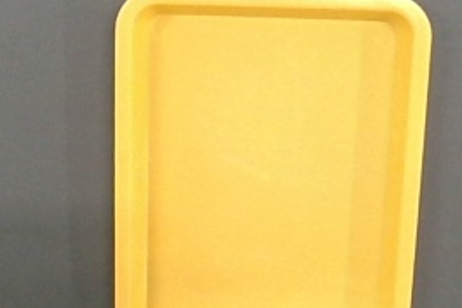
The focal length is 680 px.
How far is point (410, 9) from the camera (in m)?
0.560
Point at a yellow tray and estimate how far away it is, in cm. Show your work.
Pixel: (272, 107)
Endpoints: (115, 171), (418, 180)
Span in the image = √((418 − 115)² + (180 − 171)²) = 303 px
Actual span ≈ 26.5 cm
Depth = focal length × actual span / span in the image = 680 × 26.5 / 303 = 59.5 cm
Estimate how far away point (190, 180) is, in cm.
62.1
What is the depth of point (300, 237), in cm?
62.5
